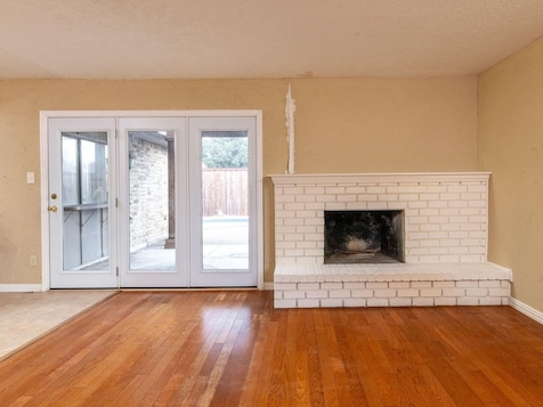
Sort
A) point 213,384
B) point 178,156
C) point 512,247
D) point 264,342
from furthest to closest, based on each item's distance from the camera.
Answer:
point 178,156 > point 512,247 > point 264,342 > point 213,384

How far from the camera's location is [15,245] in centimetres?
418

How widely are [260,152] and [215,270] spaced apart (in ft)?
4.69

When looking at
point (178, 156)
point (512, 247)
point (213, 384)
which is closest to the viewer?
point (213, 384)

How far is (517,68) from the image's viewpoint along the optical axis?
2996 mm

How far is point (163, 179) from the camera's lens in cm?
403

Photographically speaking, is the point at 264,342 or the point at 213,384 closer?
the point at 213,384

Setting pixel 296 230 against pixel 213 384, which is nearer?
pixel 213 384

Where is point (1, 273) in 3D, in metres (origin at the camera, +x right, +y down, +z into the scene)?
(-2.99, 0.77, 4.20)

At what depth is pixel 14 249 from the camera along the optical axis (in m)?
4.18

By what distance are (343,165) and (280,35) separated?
160cm

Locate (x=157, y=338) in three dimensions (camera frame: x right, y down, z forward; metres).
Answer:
(-0.86, 1.03, 2.79)

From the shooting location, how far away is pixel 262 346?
2.58 meters

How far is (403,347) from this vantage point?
96.6 inches

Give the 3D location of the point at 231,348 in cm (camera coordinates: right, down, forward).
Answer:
(-28, 103, 256)

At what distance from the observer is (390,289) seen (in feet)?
10.8

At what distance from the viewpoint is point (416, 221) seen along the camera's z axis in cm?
365

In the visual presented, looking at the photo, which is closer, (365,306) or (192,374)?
(192,374)

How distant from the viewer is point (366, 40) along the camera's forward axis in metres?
2.82

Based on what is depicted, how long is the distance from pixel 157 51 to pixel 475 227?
358 cm

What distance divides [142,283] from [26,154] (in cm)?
192

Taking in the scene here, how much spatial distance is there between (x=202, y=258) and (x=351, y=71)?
2609mm

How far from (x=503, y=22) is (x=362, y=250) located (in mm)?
2670
